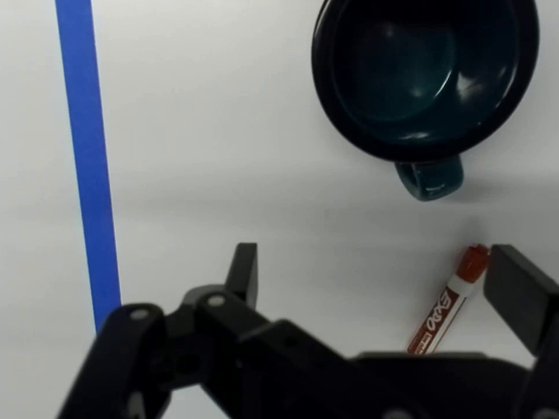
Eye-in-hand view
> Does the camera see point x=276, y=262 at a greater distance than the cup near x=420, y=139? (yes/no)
Yes.
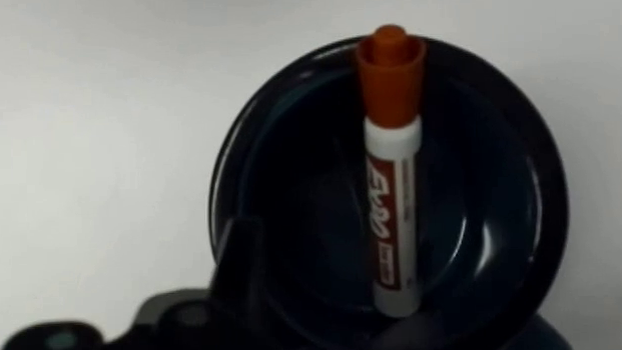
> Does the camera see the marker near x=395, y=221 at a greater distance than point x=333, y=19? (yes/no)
No.
